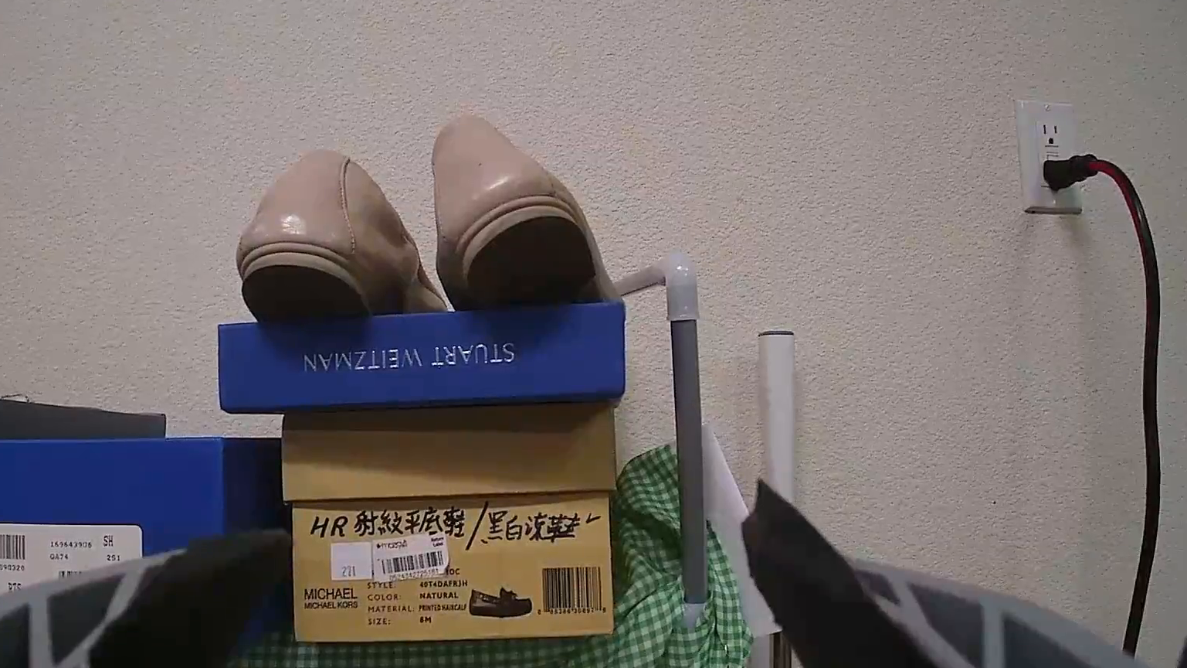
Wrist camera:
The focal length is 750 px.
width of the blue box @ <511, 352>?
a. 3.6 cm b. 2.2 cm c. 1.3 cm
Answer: a
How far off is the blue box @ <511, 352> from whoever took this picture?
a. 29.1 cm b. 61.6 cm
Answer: a
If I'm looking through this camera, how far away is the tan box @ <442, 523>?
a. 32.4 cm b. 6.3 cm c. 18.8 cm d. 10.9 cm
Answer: a
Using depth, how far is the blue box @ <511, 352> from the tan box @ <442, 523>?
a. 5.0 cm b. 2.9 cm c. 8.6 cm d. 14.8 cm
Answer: c
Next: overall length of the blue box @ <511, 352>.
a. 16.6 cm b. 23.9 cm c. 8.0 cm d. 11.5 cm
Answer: a
